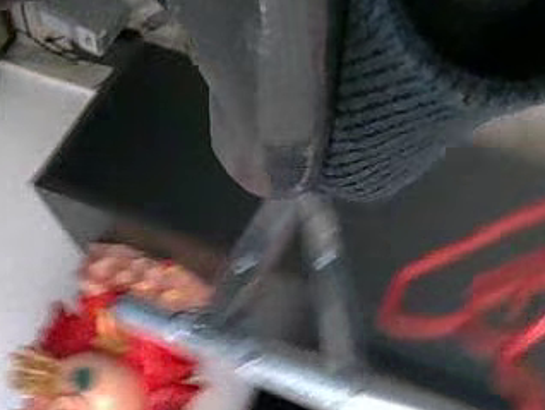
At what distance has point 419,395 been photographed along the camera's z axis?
0.322m

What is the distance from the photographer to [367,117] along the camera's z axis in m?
0.073

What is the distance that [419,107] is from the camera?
0.072 metres

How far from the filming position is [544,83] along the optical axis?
6.8 centimetres

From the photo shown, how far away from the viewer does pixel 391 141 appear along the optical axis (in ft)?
0.242

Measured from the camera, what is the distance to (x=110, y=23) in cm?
127.4
